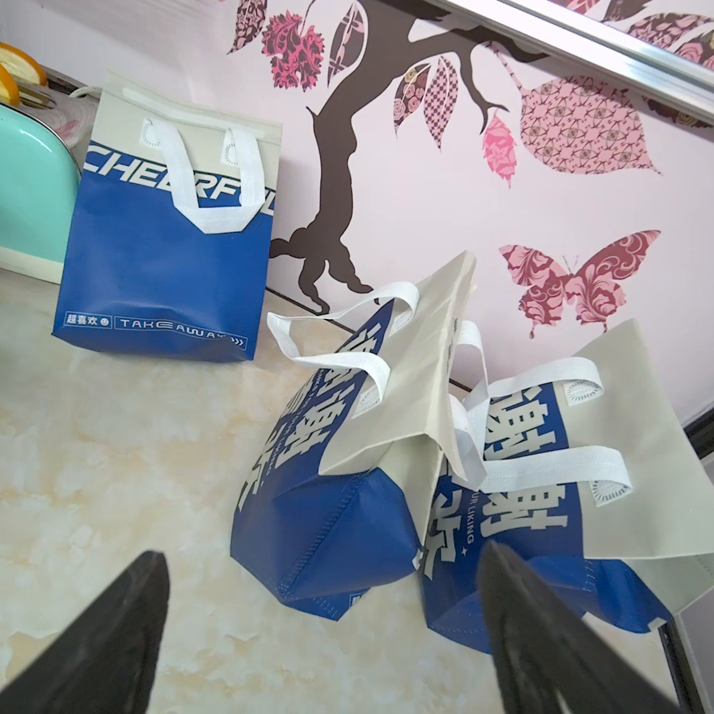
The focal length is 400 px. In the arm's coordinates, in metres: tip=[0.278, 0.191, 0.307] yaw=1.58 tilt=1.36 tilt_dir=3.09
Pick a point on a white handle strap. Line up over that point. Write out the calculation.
White handle strap: at (398, 291)
Going straight down, the gripper lands: below the picture
Offset right in the picture: about 0.074 m
Offset up in the picture: about 0.228 m
Picture right, in the arm's axes = (cos(yaw), sin(yaw)) = (cos(1.58), sin(1.58)) = (-0.009, 1.000)
Picture up, in the arm's axes = (-sin(yaw), cos(yaw)) = (-1.000, -0.009)
Move = offset right * picture right + offset up * picture up = 0.074 * (-0.009, 1.000) + 0.228 * (-1.000, -0.009) = (-0.229, 0.072) m
New position = tip + move = (0.278, 0.191) + (-0.229, 0.072) = (0.049, 0.263) m
Distance to move = sqrt((-0.229)^2 + 0.072^2) = 0.240 m
Lined up before moving (within 0.02 m)? 0.240 >= 0.02, so no
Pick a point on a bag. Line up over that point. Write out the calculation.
Bag: at (172, 221)
Going straight down, the gripper lands: below the picture
Offset right in the picture: about -0.134 m
Offset up in the picture: about 0.351 m
Picture right, in the arm's axes = (cos(yaw), sin(yaw)) = (cos(1.58), sin(1.58)) = (-0.009, 1.000)
Picture up, in the arm's axes = (-sin(yaw), cos(yaw)) = (-1.000, -0.009)
Move = offset right * picture right + offset up * picture up = -0.134 * (-0.009, 1.000) + 0.351 * (-1.000, -0.009) = (-0.350, -0.137) m
New position = tip + move = (0.278, 0.191) + (-0.350, -0.137) = (-0.072, 0.054) m
Distance to move = sqrt((-0.350)^2 + (-0.137)^2) = 0.376 m
Lined up before moving (within 0.02 m)? 0.376 >= 0.02, so no
